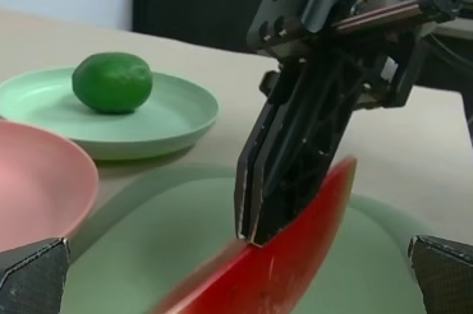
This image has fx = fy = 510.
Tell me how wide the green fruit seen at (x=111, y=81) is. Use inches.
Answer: roughly 2.7 in
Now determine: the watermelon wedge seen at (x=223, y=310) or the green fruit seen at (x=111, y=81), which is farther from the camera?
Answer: the green fruit
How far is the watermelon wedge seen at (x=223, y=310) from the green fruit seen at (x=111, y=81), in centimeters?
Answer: roughly 29.4 cm
